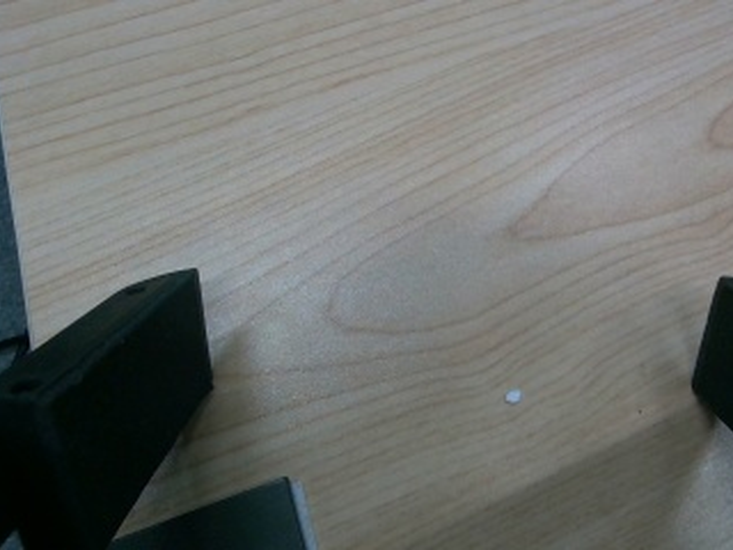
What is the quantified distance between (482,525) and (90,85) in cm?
13.8

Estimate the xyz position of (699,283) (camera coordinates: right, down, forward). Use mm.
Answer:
(71, 2, 100)

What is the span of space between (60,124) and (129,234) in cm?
3.9

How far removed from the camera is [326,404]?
0.096 meters

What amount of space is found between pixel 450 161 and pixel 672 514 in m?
0.084

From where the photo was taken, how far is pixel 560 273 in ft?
0.338

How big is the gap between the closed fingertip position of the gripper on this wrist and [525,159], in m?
0.040

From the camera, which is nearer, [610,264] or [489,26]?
[610,264]

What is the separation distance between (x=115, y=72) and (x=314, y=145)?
59mm

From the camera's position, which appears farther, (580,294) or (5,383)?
(580,294)

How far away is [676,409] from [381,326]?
59 millimetres

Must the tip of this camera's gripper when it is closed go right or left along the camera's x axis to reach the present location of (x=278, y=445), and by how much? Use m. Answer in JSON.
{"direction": "left", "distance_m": 0.035}

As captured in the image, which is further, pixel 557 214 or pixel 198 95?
pixel 198 95

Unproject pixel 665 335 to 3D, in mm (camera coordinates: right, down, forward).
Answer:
(61, 12, 96)

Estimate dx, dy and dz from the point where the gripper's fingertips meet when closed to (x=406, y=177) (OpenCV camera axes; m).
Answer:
(-0.009, -0.030, 0.003)

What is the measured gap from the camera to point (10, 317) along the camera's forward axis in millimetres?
863

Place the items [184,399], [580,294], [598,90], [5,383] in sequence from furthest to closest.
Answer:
1. [598,90]
2. [580,294]
3. [184,399]
4. [5,383]

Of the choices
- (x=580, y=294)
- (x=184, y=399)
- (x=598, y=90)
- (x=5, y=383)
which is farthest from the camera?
(x=598, y=90)

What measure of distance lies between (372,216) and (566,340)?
0.162ft

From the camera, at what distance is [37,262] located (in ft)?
0.372

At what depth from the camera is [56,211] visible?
118mm

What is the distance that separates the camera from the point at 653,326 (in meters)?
0.097

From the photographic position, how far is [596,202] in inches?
4.30

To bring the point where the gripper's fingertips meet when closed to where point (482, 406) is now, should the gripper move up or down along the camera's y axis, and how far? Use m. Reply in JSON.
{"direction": "down", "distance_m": 0.018}

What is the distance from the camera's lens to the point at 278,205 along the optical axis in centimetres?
11.5

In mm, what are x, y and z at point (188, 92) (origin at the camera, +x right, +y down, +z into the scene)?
(-45, -46, 130)

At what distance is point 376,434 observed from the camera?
9.3cm
